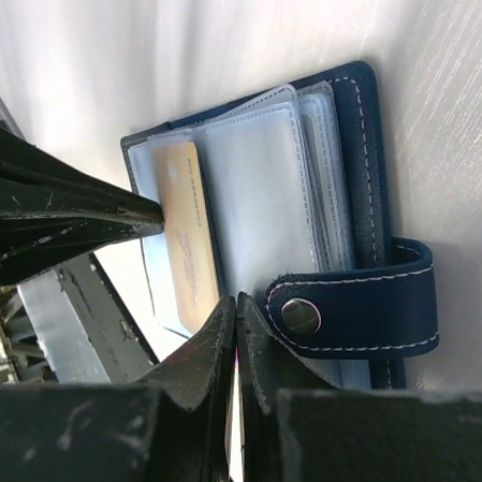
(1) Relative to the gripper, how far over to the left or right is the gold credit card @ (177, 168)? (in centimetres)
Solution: 2.4 left
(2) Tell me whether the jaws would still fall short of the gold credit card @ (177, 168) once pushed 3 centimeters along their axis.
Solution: yes
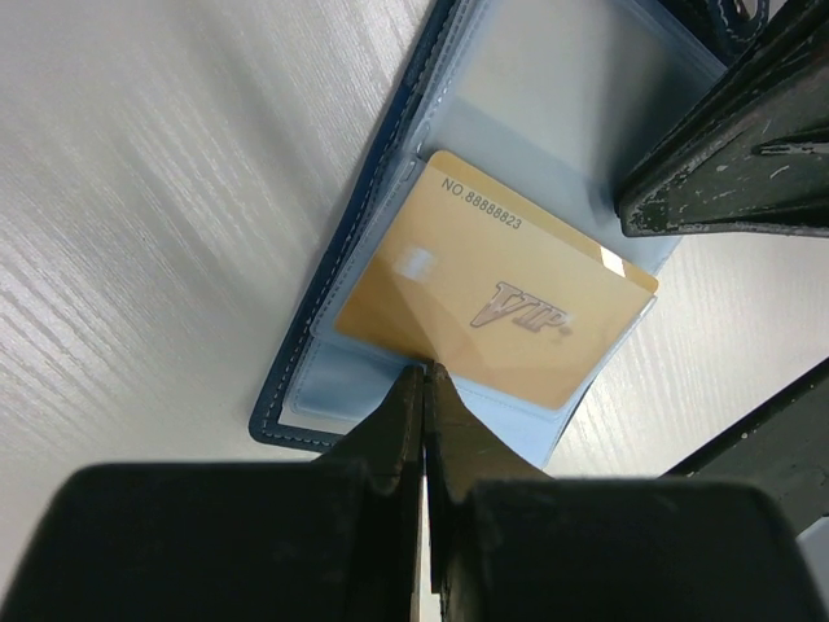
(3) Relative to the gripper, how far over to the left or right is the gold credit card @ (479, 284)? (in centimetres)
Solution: 1.5 right
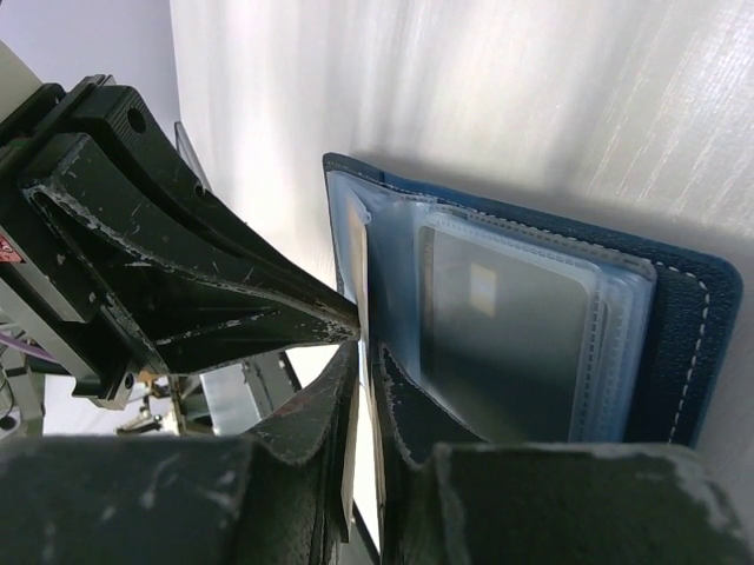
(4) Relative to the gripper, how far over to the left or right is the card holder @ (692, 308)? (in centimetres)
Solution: 5.8 right
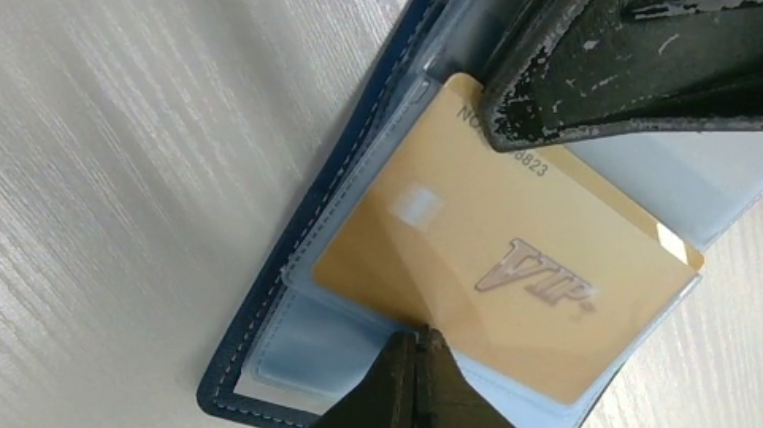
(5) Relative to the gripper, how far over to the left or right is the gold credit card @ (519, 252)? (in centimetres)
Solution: 2.3 right
